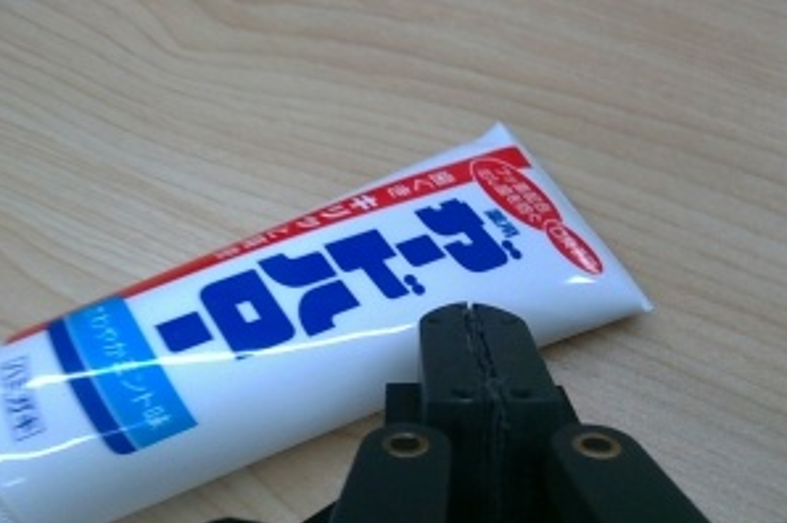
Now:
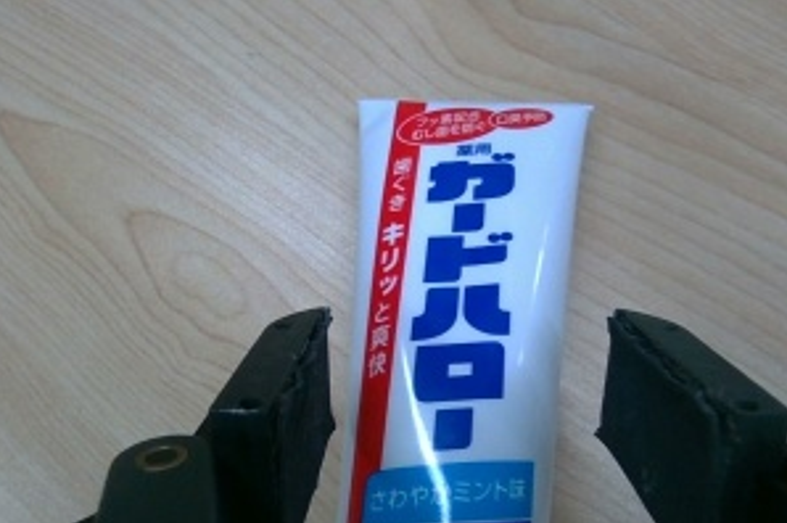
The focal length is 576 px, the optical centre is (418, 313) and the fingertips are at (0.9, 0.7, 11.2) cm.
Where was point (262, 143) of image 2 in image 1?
[1, 142]
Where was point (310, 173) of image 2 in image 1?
[46, 157]
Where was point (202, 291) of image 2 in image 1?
out of view
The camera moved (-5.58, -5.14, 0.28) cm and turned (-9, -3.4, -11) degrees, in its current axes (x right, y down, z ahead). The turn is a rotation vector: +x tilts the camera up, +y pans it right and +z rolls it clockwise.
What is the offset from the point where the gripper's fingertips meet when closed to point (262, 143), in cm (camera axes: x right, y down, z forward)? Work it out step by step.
Same point in image 1: (1, 142)
Lens distortion: small
Without the rotation = (1, 142) rotated by (9, 3.4, 11) degrees = (73, -31)
Parallax in x = 73 - 262 = -189 px
Pixels from centre = 73 - 418 = -345 px
Depth = (focal length * move right - pixels from centre * move ahead) / parallax = (576 * (-5.58) - (-345) * 0.28) / (-189) = (-3214.08 - (-96.6)) / (-189) = -3117.48 / (-189) = 16.5 cm
Right of the camera = (x - centre x) * depth / focal length = (262 - 418) * 16.5 / 576 = -4.5 cm
Down from the camera = (y - centre y) * depth / focal length = (143 - 313) * 16.5 / 576 = -4.9 cm
From the fingertips = (right, down, depth) - fingertips = (-4.5, -4.9, 16.5) - (0.9, 0.7, 11.2) = (-5.4, -5.6, 5.3) cm
Would the fingertips close on that exact spot? no
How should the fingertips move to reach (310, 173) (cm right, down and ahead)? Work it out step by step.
Same point in image 1: (46, 157)
Lens distortion: small
Without the rotation = (46, 157) rotated by (9, 3.4, 11) degrees = (116, -6)
Parallax in x = 116 - 310 = -194 px
Pixels from centre = 116 - 418 = -302 px
Depth = (focal length * move right - pixels from centre * move ahead) / parallax = (576 * (-5.58) - (-302) * 0.28) / (-194) = (-3214.08 - (-84.56)) / (-194) = -3129.52 / (-194) = 16.1 cm
Right of the camera = (x - centre x) * depth / focal length = (310 - 418) * 16.1 / 576 = -3.0 cm
Down from the camera = (y - centre y) * depth / focal length = (173 - 313) * 16.1 / 576 = -3.9 cm
From the fingertips = (right, down, depth) - fingertips = (-3.0, -3.9, 16.1) - (0.9, 0.7, 11.2) = (-3.9, -4.6, 4.9) cm
Would the fingertips close on that exact spot? no
